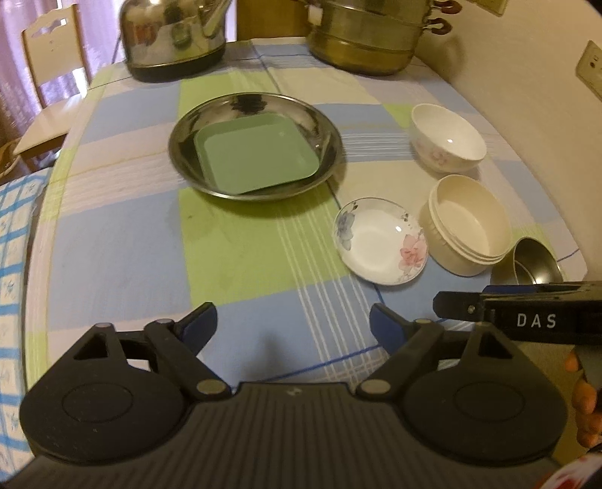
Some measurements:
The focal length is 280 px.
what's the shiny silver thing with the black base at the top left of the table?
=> a kettle
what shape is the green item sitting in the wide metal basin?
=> It's roughly square with rounded corners.
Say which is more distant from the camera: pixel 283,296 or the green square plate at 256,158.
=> The green square plate at 256,158 sits farther back.
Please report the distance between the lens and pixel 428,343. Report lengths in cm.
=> 7.8 cm.
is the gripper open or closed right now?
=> open
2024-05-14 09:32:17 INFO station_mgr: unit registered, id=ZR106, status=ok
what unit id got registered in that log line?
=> ZR106
